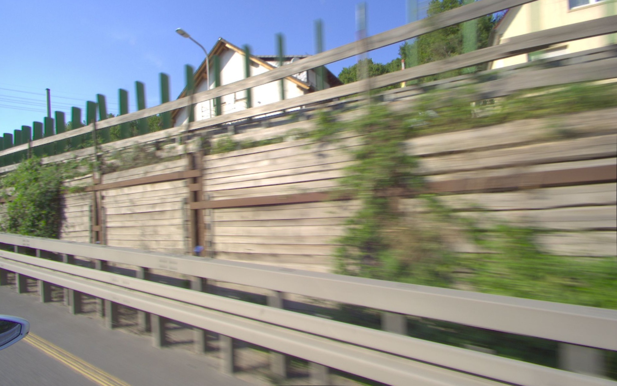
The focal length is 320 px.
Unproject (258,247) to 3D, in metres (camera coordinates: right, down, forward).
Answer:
(-0.65, 0.61, 4.07)

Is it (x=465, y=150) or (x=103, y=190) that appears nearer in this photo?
(x=465, y=150)

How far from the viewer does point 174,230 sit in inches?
197

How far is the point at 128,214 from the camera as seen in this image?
18.8ft

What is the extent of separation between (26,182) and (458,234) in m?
9.48

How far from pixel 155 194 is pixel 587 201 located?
5.46m

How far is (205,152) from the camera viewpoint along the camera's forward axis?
4.73 meters

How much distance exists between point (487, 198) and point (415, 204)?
2.03ft

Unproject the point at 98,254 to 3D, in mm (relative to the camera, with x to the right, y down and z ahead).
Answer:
(-2737, 701, 4113)

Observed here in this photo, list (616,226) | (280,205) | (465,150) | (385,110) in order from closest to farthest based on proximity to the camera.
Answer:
(616,226)
(465,150)
(385,110)
(280,205)

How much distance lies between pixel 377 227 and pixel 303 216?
0.96 m

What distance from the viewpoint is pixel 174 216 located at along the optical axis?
16.4 feet

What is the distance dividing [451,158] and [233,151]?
2782 millimetres

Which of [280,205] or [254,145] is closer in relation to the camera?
[280,205]

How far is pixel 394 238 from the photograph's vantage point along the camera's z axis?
300cm

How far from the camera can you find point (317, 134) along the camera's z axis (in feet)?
12.2

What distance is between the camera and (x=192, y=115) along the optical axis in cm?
576

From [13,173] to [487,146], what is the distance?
11569 mm

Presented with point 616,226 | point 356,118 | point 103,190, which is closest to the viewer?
point 616,226

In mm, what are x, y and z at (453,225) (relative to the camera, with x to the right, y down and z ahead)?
(1322, 229, 2887)

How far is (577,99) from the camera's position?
8.19ft

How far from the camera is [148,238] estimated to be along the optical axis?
5.38m

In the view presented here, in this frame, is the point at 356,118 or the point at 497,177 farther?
the point at 356,118
